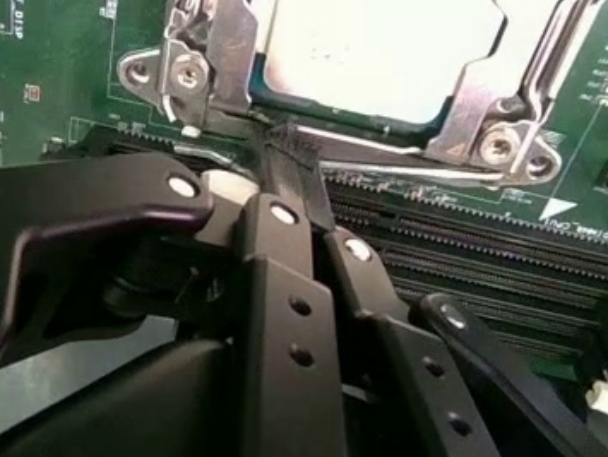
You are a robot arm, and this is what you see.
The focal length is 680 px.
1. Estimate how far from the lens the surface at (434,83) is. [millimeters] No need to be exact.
143 mm
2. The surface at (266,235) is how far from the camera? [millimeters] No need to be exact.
110 mm
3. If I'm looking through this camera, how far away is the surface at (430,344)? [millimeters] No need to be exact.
104 mm
